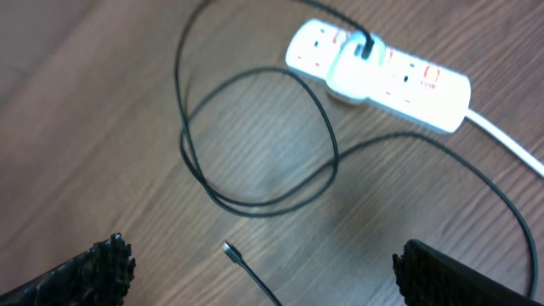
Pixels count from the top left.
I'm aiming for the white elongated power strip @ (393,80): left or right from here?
Hmm, right.

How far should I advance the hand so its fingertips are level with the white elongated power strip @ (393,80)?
Approx. 23.3 centimeters.

